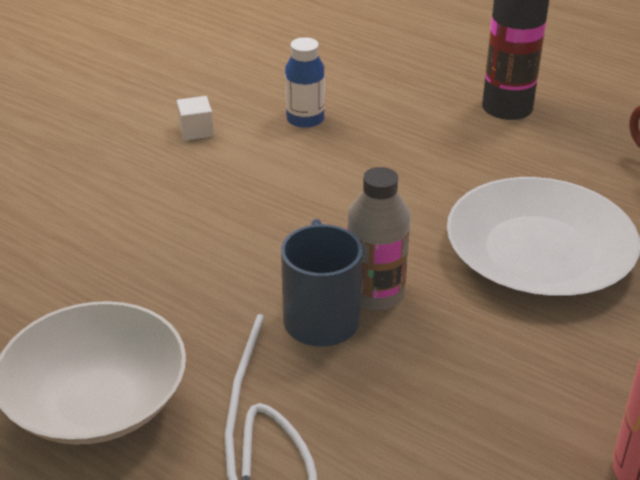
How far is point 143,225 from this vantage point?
103.5 cm

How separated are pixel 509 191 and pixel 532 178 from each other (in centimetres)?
2.9

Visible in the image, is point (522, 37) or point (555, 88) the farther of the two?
point (555, 88)

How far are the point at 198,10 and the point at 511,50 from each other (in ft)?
1.568

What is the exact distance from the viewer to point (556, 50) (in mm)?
1320

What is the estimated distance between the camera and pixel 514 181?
1.054 metres

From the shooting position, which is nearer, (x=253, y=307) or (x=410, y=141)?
(x=253, y=307)

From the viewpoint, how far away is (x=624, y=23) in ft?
4.521

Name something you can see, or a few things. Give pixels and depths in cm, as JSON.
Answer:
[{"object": "mug", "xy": [321, 296], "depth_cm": 86.4}, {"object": "bottle", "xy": [381, 238], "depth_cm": 88.5}]

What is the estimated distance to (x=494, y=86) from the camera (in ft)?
3.848

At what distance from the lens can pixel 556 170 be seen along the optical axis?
1110mm

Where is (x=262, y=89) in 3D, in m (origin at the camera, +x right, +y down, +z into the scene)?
(-0.069, -0.182, 1.244)

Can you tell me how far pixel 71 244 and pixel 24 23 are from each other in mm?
494

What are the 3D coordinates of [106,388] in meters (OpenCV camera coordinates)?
(-0.178, 0.124, 0.857)

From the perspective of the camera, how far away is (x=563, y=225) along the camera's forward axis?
1028mm

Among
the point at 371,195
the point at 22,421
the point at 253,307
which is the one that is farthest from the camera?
the point at 253,307

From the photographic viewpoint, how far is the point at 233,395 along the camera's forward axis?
847mm

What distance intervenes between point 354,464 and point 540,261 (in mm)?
303
